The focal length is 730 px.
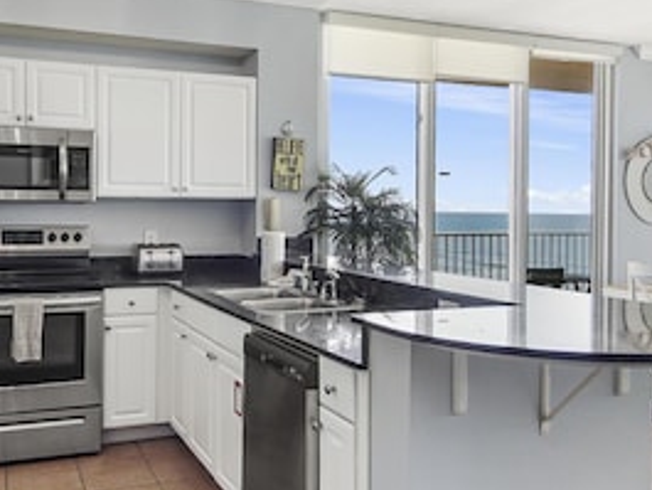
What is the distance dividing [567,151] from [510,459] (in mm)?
4624

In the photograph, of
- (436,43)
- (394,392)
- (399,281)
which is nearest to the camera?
(394,392)

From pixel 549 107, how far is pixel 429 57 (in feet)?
4.46

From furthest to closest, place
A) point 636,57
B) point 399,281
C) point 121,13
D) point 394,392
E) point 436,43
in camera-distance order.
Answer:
point 636,57 → point 436,43 → point 121,13 → point 399,281 → point 394,392

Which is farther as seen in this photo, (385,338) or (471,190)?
(471,190)

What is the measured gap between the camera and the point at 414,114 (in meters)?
5.36

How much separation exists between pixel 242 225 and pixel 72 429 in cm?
163

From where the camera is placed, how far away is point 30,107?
3.81 m

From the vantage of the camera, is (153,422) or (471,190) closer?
(153,422)

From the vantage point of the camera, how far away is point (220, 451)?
3.26 metres

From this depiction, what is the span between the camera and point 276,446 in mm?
2503

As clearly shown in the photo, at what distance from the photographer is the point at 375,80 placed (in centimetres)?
519

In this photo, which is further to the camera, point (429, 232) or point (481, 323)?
point (429, 232)

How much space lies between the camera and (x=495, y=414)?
83.3 inches

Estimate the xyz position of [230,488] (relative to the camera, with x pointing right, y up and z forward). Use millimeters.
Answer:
(-416, -1025, 3154)

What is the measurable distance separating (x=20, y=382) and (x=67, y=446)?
0.43m

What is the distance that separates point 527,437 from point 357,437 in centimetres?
49

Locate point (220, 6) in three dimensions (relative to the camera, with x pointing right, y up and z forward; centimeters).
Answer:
(-64, 143, 424)

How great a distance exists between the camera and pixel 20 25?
3753mm

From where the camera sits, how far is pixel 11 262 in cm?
407

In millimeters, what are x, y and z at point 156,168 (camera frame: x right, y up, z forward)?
(-997, 449, 4165)

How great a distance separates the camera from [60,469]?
3.69 m

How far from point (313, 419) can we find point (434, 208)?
3.35m
